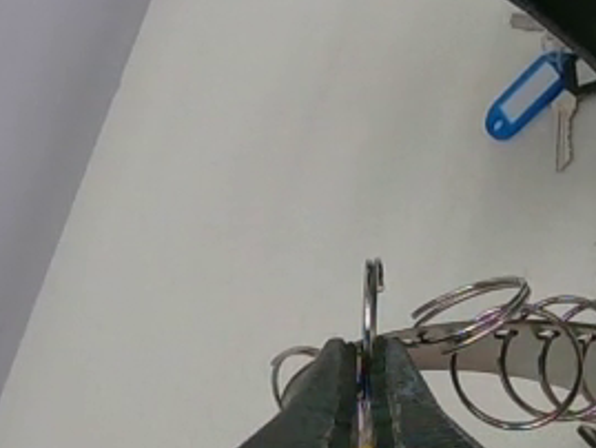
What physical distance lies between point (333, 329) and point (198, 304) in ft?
0.39

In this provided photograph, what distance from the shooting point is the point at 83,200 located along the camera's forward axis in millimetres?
678

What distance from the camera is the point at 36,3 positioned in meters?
0.68

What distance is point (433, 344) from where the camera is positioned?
0.487ft

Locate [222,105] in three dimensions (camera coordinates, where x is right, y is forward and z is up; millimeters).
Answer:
(-48, 579, 77)

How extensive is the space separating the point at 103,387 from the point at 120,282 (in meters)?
0.07

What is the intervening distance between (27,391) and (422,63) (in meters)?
0.38

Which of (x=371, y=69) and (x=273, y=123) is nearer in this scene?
(x=371, y=69)

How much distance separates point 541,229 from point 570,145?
0.04m

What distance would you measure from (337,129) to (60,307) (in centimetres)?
27.6

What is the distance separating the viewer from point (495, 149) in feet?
1.30

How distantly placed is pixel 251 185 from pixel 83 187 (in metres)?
0.21

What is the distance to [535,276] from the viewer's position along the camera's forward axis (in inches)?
13.98

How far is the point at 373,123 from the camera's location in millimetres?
464

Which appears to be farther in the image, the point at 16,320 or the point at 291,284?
the point at 16,320

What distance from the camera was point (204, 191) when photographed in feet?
1.83

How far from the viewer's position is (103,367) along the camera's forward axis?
0.57m

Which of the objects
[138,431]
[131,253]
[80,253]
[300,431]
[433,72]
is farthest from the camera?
[80,253]

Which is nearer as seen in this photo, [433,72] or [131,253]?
[433,72]

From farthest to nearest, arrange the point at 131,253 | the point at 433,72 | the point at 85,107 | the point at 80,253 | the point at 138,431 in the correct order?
1. the point at 85,107
2. the point at 80,253
3. the point at 131,253
4. the point at 138,431
5. the point at 433,72

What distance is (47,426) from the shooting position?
1.959 ft

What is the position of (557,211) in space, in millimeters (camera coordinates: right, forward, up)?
(109, 358, 5)

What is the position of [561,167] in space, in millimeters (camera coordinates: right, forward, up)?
(112, 364, 24)
